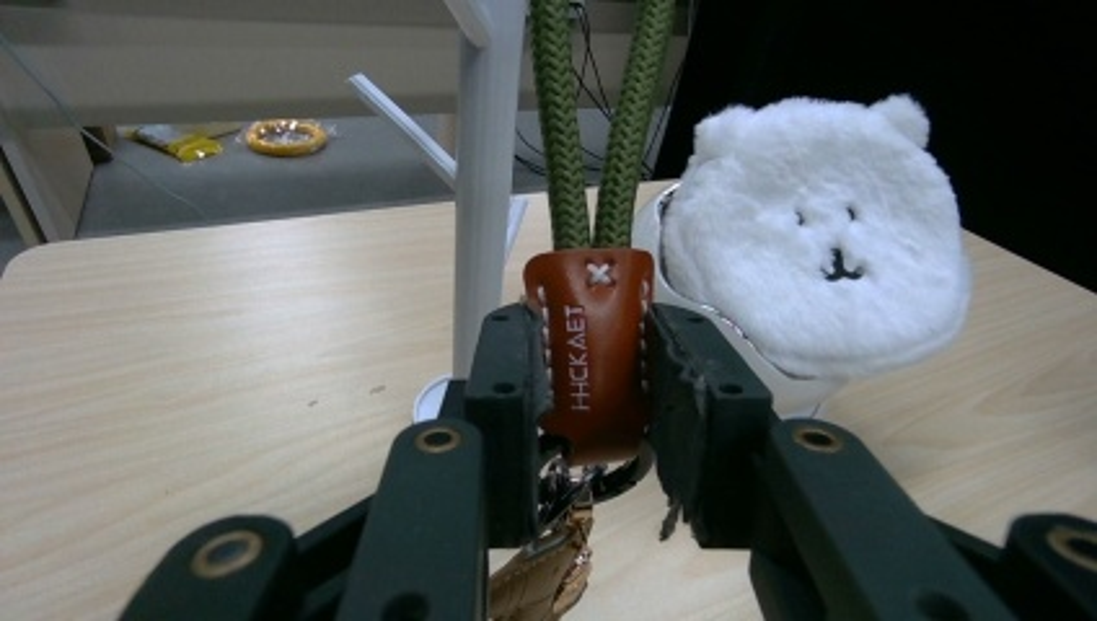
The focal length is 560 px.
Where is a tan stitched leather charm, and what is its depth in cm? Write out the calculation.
Location: (588, 283)
Edges: (588, 249), (588, 461)
Size in the image = 461 - 249 = 212 px
Actual size ≈ 3.3 cm
Distance from the camera = focal length × actual size / size in the image = 560 × 3.3 / 212 = 8.7 cm
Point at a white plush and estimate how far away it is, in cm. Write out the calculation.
Location: (813, 244)
Edges: (812, 99), (819, 375)
Size in the image = √((819 - 812)² + (375 - 99)²) = 276 px
Actual size ≈ 12.6 cm
Distance from the camera = focal length × actual size / size in the image = 560 × 12.6 / 276 = 25.6 cm
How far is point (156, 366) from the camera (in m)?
0.297
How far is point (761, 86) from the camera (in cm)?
128.0
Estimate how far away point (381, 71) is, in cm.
148.2
